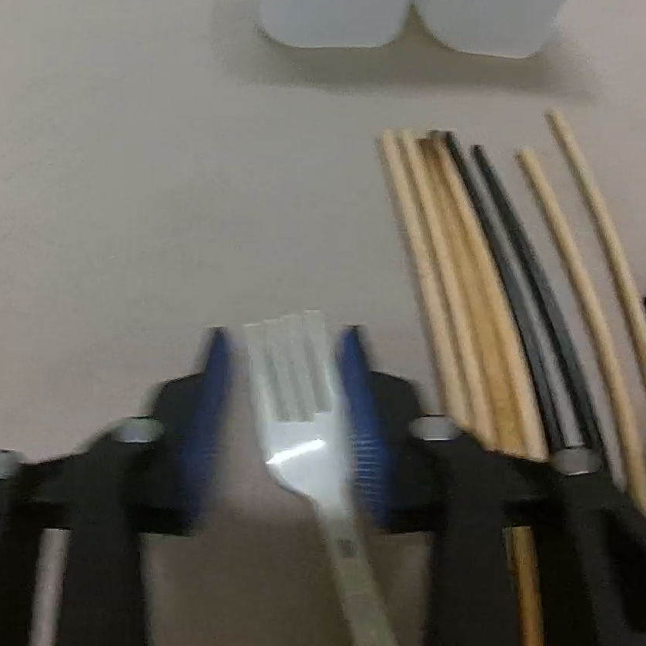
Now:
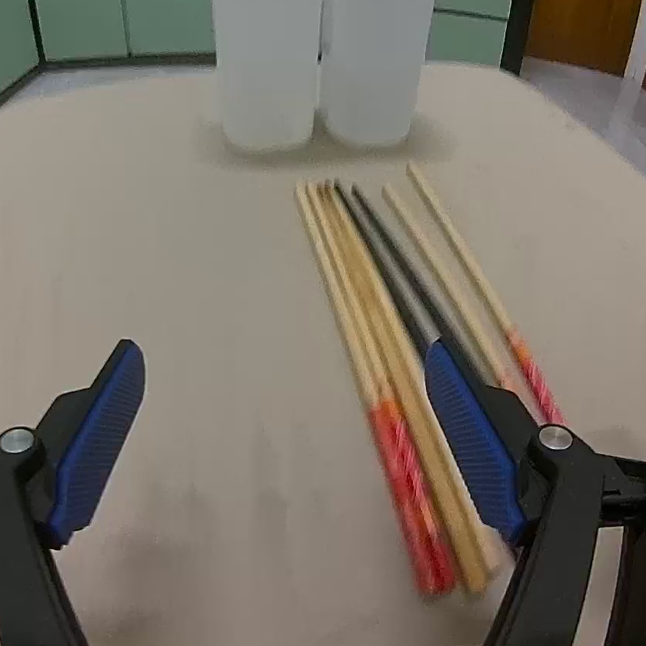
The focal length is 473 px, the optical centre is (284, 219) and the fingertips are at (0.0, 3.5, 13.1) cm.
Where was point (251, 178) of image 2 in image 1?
[305, 100]
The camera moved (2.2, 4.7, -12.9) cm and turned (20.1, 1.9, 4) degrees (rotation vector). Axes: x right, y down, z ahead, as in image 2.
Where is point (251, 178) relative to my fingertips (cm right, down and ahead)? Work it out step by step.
Match in image 1: (305, 100)
Lens distortion: small
Corrected for the turn = (305, 100) rotated by (-20.1, -1.9, -4) degrees = (286, 268)
Shift in y = 268 - 178 = 90 px
Pixels from centre = 268 - 219 = 49 px
Depth = (focal length × move down - pixels from centre × move ahead) / shift = (473 × 4.7 - 49 × (-12.9)) / 90 = (2223.1 - (-632.1)) / 90 = 2855.2 / 90 = 31.7 cm
Right of the camera = (x - centre x) × depth / focal length = (251 - 284) × 31.7 / 473 = -2.2 cm
Down from the camera = (y - centre y) × depth / focal length = (178 - 219) × 31.7 / 473 = -2.7 cm
From the fingertips = (right, down, depth) - fingertips = (-2.2, -2.7, 31.7) - (0.0, 3.5, 13.1) = (-2.2, -6.2, 18.6) cm
Between the fingers? no
